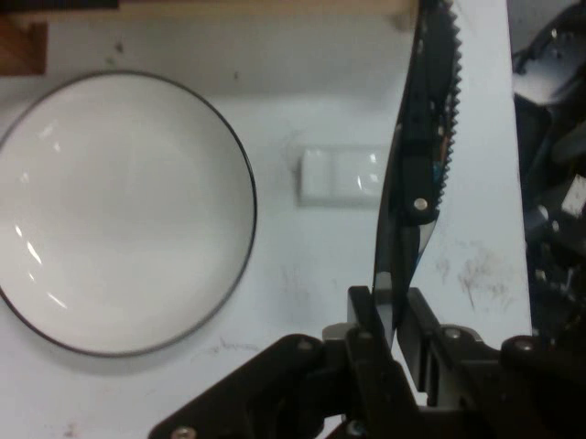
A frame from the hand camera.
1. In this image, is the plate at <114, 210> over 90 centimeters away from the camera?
Nope.
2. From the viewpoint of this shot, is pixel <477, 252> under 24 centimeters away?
Nope.
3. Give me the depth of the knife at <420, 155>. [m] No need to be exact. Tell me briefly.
The distance between the lens and the knife at <420, 155> is 0.15 meters.
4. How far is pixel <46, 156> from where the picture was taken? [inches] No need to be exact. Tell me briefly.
The distance between the lens and pixel <46, 156> is 14 inches.
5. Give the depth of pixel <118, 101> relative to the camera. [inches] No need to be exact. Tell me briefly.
In this image, the depth of pixel <118, 101> is roughly 14 inches.
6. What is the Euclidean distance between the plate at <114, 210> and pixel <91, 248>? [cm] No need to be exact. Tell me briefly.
The plate at <114, 210> and pixel <91, 248> sit about 3 centimeters from each other.
